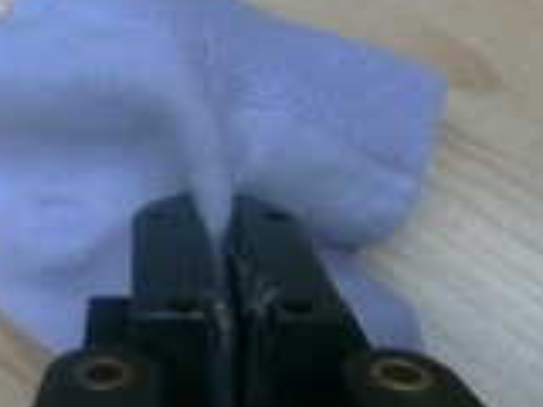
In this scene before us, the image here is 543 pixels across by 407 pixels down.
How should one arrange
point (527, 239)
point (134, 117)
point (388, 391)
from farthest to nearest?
1. point (527, 239)
2. point (134, 117)
3. point (388, 391)

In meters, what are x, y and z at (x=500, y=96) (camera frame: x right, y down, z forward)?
(0.043, -0.020, 0.152)

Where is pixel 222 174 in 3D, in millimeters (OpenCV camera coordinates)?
(-7, -4, 104)

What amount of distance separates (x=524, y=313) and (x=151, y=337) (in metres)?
0.086

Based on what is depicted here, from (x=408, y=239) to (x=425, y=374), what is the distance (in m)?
0.067

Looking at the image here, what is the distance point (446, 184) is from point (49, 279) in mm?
77

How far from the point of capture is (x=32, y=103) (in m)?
0.100

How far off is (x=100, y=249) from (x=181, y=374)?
3.3 centimetres

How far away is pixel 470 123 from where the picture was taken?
149 mm

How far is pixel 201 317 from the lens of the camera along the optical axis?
3.04 inches

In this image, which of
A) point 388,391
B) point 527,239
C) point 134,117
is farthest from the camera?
point 527,239

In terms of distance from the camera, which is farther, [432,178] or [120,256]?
[432,178]

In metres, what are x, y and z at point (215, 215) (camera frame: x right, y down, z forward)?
(-0.008, 0.002, 0.101)

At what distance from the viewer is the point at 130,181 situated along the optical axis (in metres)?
0.107

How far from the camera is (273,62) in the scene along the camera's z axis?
11.3cm

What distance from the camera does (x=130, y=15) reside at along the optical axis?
0.346 feet

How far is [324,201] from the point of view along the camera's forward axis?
0.115 meters

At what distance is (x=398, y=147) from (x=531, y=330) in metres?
0.047

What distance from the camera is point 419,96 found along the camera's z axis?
114 millimetres

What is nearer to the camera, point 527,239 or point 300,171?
point 300,171

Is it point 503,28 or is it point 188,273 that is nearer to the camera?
point 188,273

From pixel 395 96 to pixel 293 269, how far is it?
0.039 m

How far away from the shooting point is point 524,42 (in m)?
0.157
